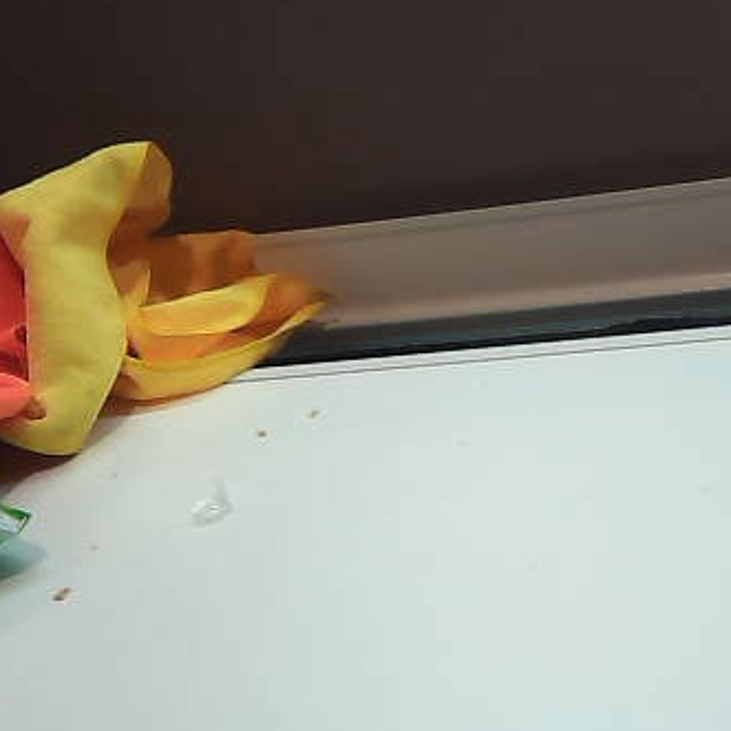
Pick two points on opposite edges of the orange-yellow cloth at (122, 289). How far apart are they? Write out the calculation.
Physical span ≈ 13.7 cm
Endpoints: (65, 167), (171, 393)
Span in the image = √((171 − 65)² + (393 − 167)²) = 250 px
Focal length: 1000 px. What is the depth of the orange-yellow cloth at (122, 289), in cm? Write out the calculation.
Distance from the camera = focal length × physical span / span in the image = 1000 × 13.7 / 250 = 54.8 cm
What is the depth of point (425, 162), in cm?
65.4
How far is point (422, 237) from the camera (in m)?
0.649
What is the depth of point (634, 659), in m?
0.334
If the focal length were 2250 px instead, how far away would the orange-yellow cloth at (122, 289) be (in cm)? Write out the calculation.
Distance from the camera = focal length × physical span / span in the image = 2250 × 13.7 / 250 = 123.3 cm
